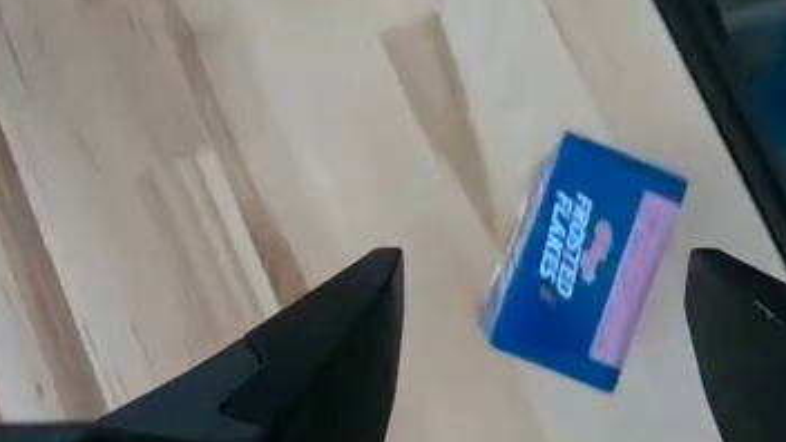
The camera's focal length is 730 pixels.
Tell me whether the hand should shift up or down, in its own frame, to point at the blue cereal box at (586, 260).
down
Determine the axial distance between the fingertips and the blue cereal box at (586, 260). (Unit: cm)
10.6 cm
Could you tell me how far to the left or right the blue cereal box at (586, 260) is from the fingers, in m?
0.020 m right
